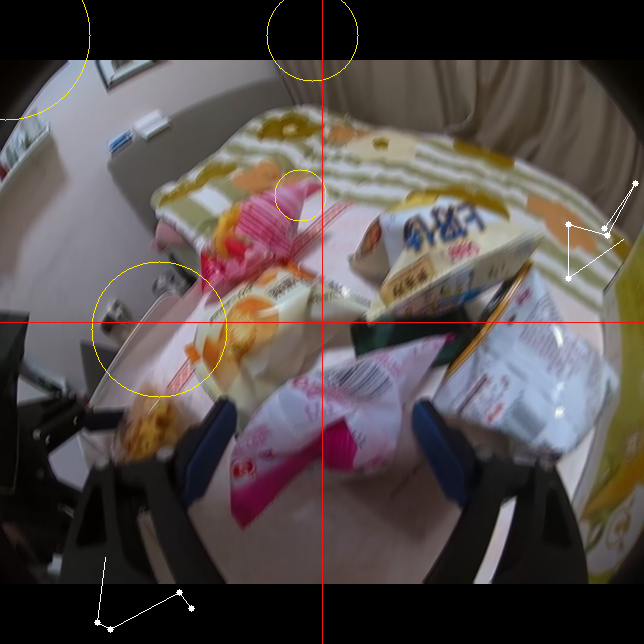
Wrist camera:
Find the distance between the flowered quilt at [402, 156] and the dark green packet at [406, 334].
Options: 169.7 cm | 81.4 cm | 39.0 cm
81.4 cm
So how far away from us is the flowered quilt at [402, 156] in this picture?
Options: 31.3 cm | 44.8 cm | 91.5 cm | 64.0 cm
64.0 cm
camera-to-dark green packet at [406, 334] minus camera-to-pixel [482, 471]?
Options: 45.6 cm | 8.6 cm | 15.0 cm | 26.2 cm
8.6 cm
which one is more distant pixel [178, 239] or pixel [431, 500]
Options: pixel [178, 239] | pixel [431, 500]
pixel [178, 239]
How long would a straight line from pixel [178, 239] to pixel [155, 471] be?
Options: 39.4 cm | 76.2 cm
76.2 cm
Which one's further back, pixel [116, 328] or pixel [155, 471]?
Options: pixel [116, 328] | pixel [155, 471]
pixel [116, 328]
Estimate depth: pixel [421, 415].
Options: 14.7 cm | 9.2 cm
9.2 cm
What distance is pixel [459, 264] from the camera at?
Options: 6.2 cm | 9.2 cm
9.2 cm
